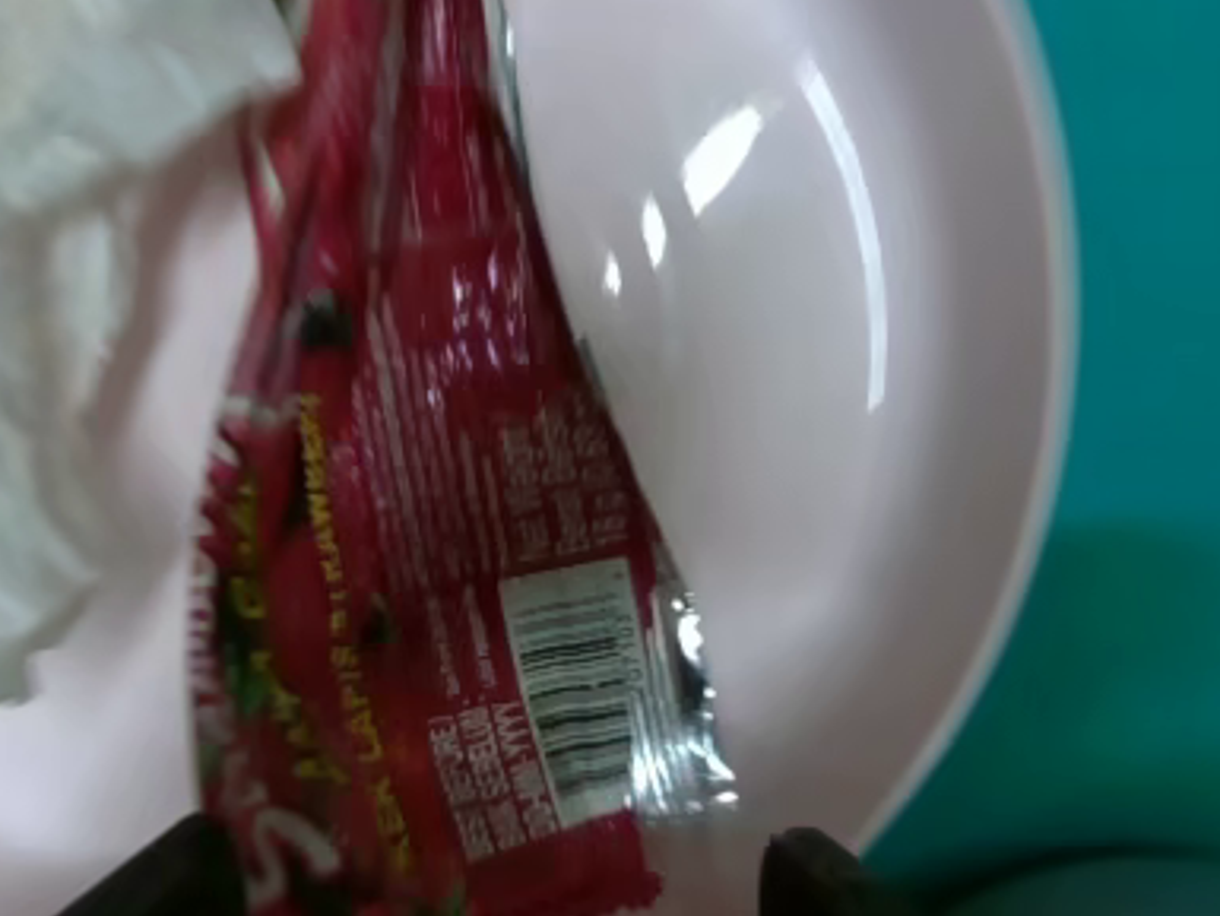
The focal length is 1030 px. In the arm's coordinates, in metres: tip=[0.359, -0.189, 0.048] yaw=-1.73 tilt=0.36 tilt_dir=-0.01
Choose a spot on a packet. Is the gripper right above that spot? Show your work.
Packet: at (451, 673)
Where the gripper would land: (517, 745)
Error right in the picture ≈ -0.008 m
Error up in the picture ≈ 0.009 m
Picture right, in the arm's axes = (cos(yaw), sin(yaw)) = (cos(-1.73), sin(-1.73)) = (-0.159, -0.987)
Picture up, in the arm's axes = (-sin(yaw), cos(yaw)) = (0.987, -0.159)
Move = error right * picture right + error up * picture up = -0.008 * (-0.159, -0.987) + 0.009 * (0.987, -0.159) = (0.010, 0.006) m
Goal = tip + move = (0.359, -0.189) + (0.010, 0.006) = (0.369, -0.183) m
Length of the move = sqrt(0.010^2 + 0.006^2) = 0.012 m
Lined up (within 0.02 m)? 0.012 < 0.02, so yes
